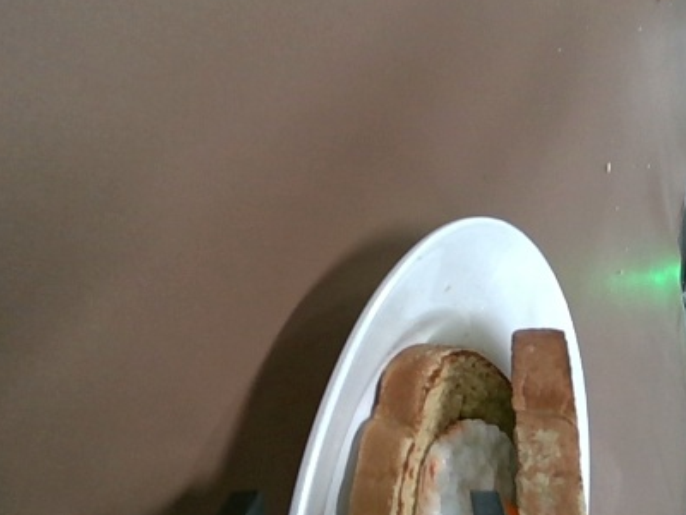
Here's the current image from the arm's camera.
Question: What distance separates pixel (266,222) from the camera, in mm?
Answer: Estimated at 193 millimetres.

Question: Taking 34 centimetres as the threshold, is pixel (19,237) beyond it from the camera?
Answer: no

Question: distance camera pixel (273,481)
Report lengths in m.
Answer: Roughly 0.189 metres from the viewpoint.

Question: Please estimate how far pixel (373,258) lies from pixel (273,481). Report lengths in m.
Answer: ~0.083 metres

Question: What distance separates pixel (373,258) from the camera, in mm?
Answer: 235 millimetres, roughly.

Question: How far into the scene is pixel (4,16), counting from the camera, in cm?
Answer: Pixel (4,16) sits about 13.8 centimetres away.

